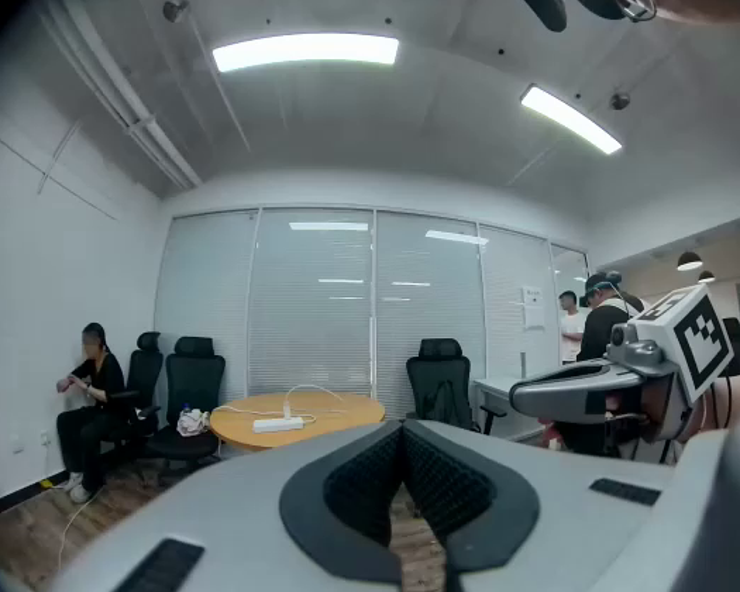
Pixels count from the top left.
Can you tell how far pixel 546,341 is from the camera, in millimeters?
approximately 1827 millimeters

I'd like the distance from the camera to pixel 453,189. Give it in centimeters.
approximately 210.2 centimeters

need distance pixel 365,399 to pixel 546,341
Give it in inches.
approximately 80.4 inches

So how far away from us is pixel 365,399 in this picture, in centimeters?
approximately 134.7 centimeters

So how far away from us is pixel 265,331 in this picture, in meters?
approximately 1.696 meters

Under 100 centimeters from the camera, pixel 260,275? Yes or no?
no

